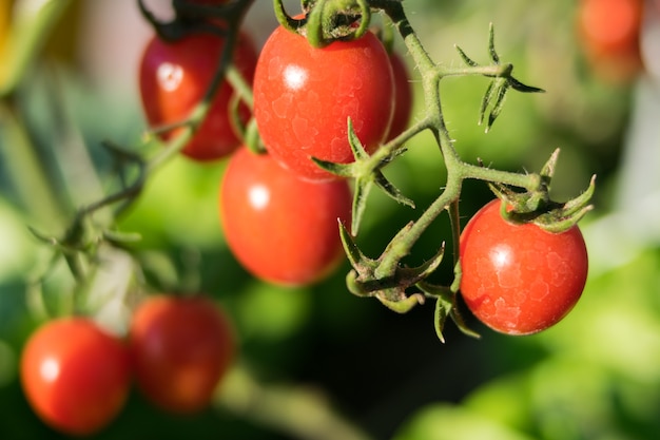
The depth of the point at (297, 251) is thirty centimetres.
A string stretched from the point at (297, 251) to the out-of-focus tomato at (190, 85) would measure four centimetres.
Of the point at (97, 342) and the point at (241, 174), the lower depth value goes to the point at (241, 174).
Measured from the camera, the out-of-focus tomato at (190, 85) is twenty-nine centimetres away.
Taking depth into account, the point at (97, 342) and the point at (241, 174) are ten centimetres apart.
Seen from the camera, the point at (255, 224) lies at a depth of thirty centimetres.
